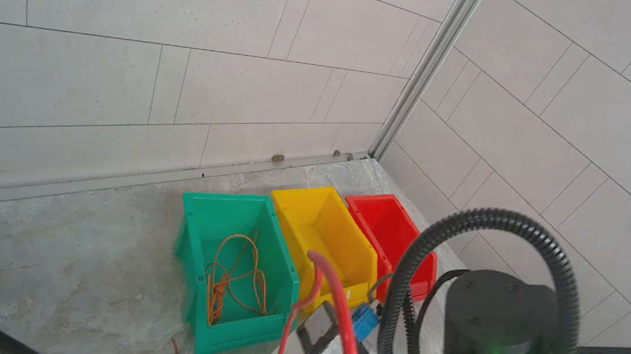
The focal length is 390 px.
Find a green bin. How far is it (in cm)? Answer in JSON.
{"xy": [216, 216], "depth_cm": 52.5}
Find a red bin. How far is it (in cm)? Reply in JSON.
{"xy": [382, 218], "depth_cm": 70.6}
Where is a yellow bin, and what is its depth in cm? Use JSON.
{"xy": [320, 228], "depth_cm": 65.7}
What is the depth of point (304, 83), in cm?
68.4
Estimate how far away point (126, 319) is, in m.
0.423
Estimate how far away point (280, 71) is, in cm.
63.2
